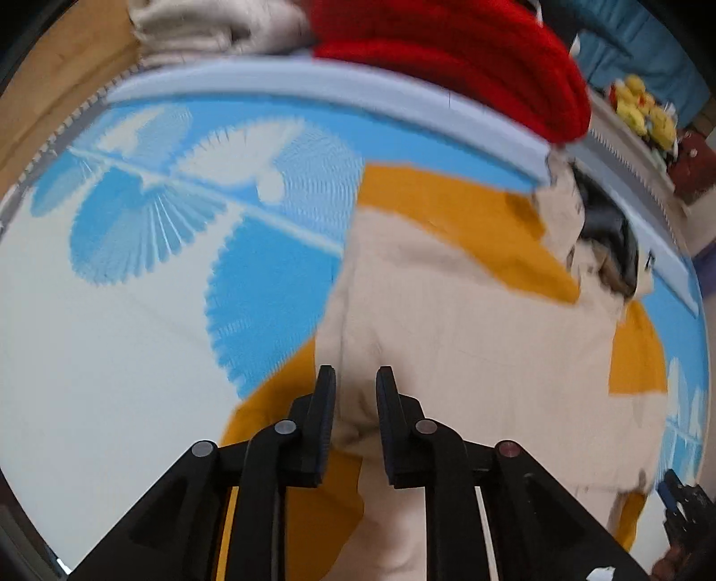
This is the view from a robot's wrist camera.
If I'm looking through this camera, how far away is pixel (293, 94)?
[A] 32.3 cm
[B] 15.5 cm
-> A
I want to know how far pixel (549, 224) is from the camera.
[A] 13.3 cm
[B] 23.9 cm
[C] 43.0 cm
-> B
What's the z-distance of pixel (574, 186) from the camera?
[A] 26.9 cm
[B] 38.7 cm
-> A
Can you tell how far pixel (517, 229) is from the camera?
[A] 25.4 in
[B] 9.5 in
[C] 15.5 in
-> B
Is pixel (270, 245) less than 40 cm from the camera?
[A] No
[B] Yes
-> B
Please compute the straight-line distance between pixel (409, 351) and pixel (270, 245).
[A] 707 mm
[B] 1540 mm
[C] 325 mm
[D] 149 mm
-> D
